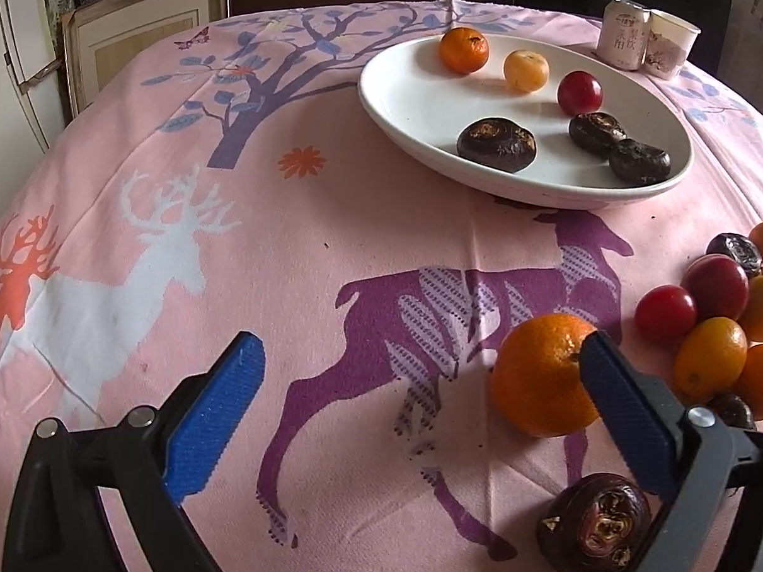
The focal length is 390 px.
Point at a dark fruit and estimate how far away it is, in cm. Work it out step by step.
Position in the image: (494, 142)
Opposite edges: (461, 132), (536, 154)
Apparent size = sqrt((536 - 461)^2 + (154 - 132)^2) = 78 px
Actual size: about 4.6 cm
Distance from the camera = focal length * actual size / apparent size = 390 * 4.6 / 78 = 23.0 cm
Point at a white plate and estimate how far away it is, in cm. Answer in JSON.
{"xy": [424, 105], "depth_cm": 29.1}
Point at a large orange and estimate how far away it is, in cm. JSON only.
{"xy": [536, 387], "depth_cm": 11.4}
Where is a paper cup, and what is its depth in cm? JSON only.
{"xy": [672, 37], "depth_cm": 37.2}
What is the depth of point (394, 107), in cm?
27.4
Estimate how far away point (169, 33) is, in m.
0.881
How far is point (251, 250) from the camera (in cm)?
19.1
